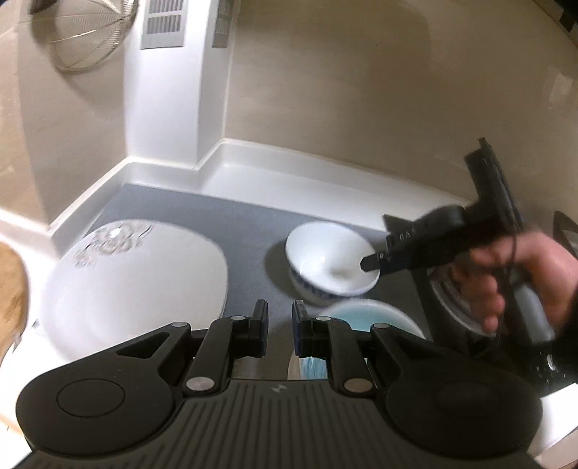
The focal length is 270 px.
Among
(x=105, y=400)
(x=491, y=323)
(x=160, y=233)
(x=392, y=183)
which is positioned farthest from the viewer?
(x=392, y=183)

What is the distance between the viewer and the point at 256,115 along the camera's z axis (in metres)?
0.519

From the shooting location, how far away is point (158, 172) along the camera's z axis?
445mm

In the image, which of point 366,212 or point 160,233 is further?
point 366,212

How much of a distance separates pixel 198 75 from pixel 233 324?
1.282 feet

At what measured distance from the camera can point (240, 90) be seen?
1.592ft

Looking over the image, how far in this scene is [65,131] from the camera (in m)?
0.253

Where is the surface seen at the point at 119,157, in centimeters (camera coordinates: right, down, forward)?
(-29.5, -15.0, 41.1)

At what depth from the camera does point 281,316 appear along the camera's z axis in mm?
311

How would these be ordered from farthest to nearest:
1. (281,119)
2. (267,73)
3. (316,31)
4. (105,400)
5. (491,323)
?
(281,119) → (267,73) → (316,31) → (491,323) → (105,400)

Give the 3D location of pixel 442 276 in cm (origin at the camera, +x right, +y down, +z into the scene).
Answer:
(26.6, 6.1, 38.8)

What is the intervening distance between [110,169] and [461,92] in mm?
714

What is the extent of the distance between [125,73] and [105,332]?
1.305 ft

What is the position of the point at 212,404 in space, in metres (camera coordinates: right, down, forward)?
(-0.016, 0.037, 0.051)

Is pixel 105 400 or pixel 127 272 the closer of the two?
pixel 105 400

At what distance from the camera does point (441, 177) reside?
560 millimetres

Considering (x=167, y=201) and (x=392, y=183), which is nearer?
(x=167, y=201)

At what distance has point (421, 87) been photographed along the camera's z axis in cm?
43.6

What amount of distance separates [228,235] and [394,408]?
0.364 metres

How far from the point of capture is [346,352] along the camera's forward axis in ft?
0.249

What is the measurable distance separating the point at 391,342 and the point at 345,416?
3.8 cm

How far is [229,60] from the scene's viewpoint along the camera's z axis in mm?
438
